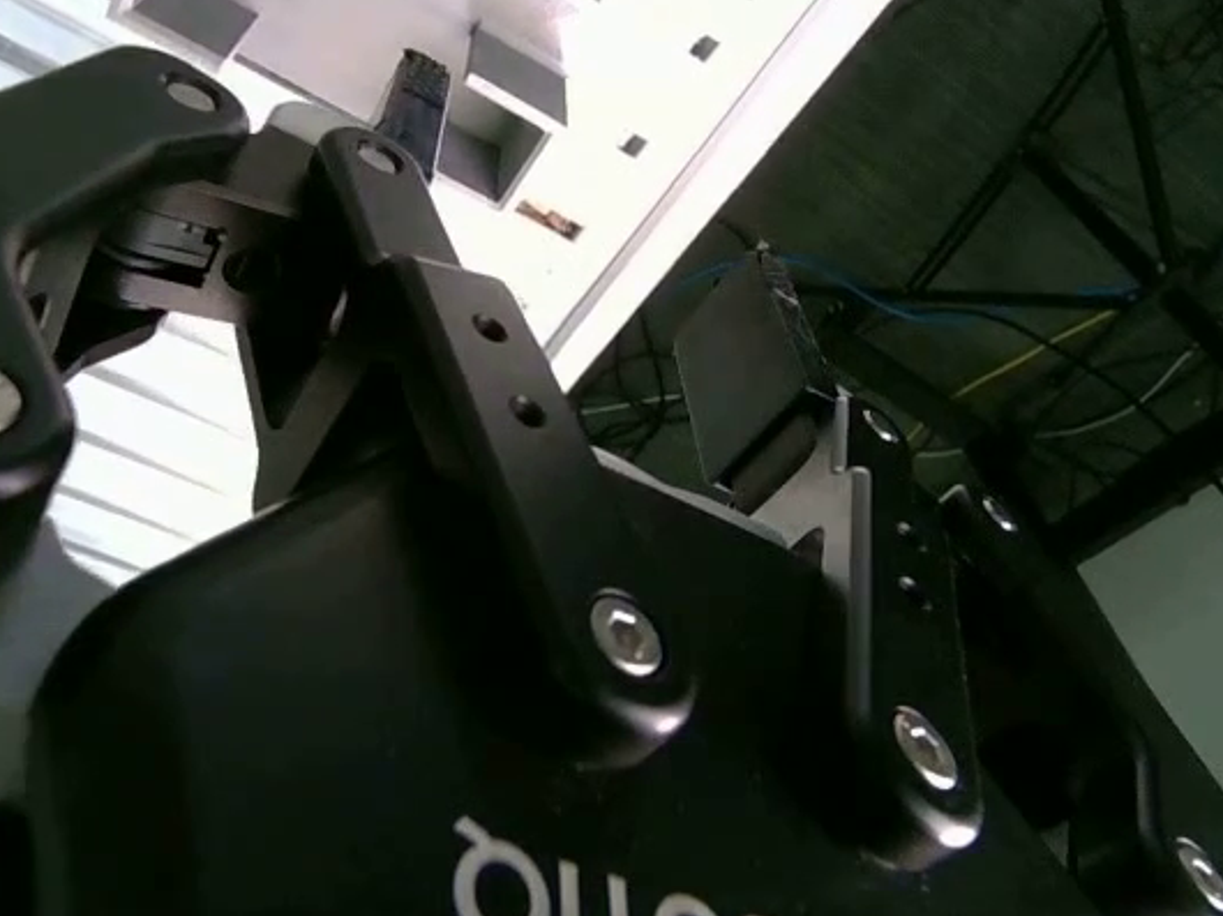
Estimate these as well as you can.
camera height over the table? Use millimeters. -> 291 millimetres
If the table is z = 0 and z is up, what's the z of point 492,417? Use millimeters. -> 231 millimetres
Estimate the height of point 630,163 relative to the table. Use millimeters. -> 0 millimetres
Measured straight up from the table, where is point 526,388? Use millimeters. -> 225 millimetres
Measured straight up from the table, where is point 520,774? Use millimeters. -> 260 millimetres
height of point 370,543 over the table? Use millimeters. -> 243 millimetres
